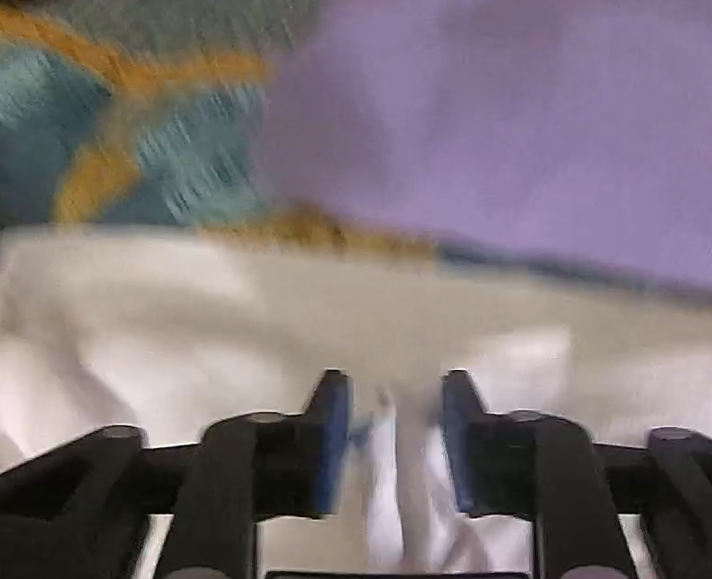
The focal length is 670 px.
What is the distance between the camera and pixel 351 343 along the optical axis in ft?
0.704

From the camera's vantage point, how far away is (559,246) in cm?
21.1

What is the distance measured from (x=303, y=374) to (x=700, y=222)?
0.137 m

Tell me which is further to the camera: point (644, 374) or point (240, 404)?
point (240, 404)

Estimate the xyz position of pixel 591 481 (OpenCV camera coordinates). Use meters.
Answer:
(0.028, 0.024, 0.075)

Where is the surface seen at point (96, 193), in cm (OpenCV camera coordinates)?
(-13.1, -4.6, 31.9)

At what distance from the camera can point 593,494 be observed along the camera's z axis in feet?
0.237

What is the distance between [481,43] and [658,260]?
0.097 m

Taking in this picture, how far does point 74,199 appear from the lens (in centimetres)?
33.7

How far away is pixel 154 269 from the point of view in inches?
9.28

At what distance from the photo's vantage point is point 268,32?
35.0 centimetres

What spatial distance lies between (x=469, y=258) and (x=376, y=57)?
7.6 centimetres

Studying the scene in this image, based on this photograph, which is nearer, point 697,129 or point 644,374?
point 644,374

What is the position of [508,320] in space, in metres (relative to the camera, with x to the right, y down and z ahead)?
(0.047, 0.010, 0.207)

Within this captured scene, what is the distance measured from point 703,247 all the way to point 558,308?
5.3 centimetres

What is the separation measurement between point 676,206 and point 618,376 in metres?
0.062

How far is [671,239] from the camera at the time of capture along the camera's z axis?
0.201 meters

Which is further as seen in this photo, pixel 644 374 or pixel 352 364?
pixel 352 364

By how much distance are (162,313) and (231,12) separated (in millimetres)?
240

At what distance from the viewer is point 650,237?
0.203m

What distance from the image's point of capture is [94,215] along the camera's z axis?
0.988ft
